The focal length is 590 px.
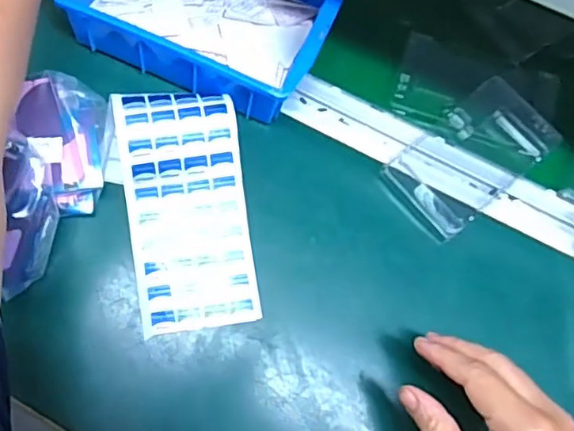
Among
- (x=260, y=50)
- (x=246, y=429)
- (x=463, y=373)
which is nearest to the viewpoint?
(x=463, y=373)

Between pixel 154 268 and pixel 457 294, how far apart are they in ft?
0.754

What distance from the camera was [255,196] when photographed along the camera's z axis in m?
0.465

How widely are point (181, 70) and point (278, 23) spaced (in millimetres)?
97

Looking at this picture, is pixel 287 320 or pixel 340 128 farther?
pixel 340 128

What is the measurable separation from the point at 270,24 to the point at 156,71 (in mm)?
104

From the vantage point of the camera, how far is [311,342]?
1.495 ft

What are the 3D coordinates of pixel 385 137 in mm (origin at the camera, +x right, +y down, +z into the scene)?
(78, -65, 509)

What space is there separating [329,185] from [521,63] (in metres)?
0.199

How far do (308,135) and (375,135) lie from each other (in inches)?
2.27

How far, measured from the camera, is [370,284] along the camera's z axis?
47.7 centimetres

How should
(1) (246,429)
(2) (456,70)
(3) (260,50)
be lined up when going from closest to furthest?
(1) (246,429), (3) (260,50), (2) (456,70)

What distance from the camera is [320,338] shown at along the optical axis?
45.8 centimetres

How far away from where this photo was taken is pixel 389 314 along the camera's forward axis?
0.475 m

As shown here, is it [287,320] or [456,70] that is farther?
[456,70]

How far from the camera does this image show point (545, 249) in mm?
499

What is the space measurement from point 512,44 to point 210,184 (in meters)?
0.283

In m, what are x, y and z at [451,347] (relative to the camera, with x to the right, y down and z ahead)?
(0.102, 0.083, 0.405)

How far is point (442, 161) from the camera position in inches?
19.90

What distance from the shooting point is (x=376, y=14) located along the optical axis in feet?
1.727

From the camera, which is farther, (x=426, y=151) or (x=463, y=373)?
(x=426, y=151)

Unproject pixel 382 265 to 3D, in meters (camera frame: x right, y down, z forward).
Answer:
(0.070, 0.038, 0.480)

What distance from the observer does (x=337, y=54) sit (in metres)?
0.518
